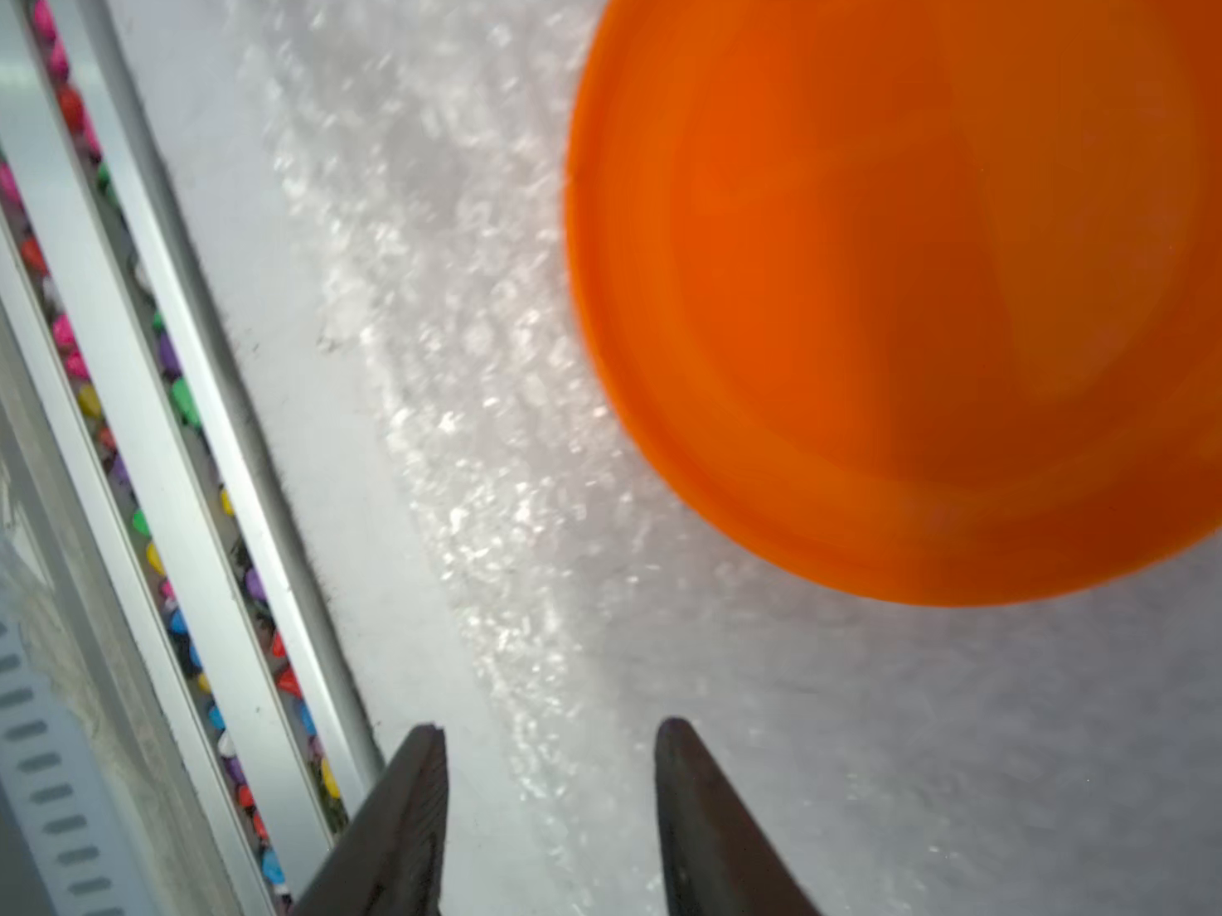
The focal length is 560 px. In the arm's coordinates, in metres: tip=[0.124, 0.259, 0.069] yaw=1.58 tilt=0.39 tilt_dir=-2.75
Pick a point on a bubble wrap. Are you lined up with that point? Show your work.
Bubble wrap: pixel (1069, 770)
Going straight down, the gripper lands at: (577, 620)
Offset right in the image ≈ 0.120 m
Offset up in the image ≈ -0.027 m
Image right, in the arm's axes = (cos(yaw), sin(yaw)) = (cos(1.58), sin(1.58)) = (-0.009, 1.000)
Image up, in the arm's axes = (-sin(yaw), cos(yaw)) = (-1.000, -0.009)
Move = offset right × image right + offset up × image up = 0.120 × (-0.009, 1.000) + (-0.027) × (-1.000, -0.009) = (0.026, 0.120) m
New position = tip + move = (0.124, 0.259) + (0.026, 0.120) = (0.150, 0.379) m
Length of the move = √(0.026² + 0.120²) = 0.123 m
Lined up (within 0.02 m)? 0.123 ≥ 0.02, so no
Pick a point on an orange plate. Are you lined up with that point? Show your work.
Orange plate: pixel (958, 225)
Going straight down, the gripper lands at: (577, 620)
Offset right in the image ≈ 0.085 m
Offset up in the image ≈ 0.092 m
Image right, in the arm's axes = (cos(yaw), sin(yaw)) = (cos(1.58), sin(1.58)) = (-0.009, 1.000)
Image up, in the arm's axes = (-sin(yaw), cos(yaw)) = (-1.000, -0.009)
Move = offset right × image right + offset up × image up = 0.085 × (-0.009, 1.000) + 0.092 × (-1.000, -0.009) = (-0.093, 0.084) m
New position = tip + move = (0.124, 0.259) + (-0.093, 0.084) = (0.031, 0.343) m
Length of the move = √((-0.093)² + 0.084²) = 0.125 m
Lined up (within 0.02 m)? 0.125 ≥ 0.02, so no
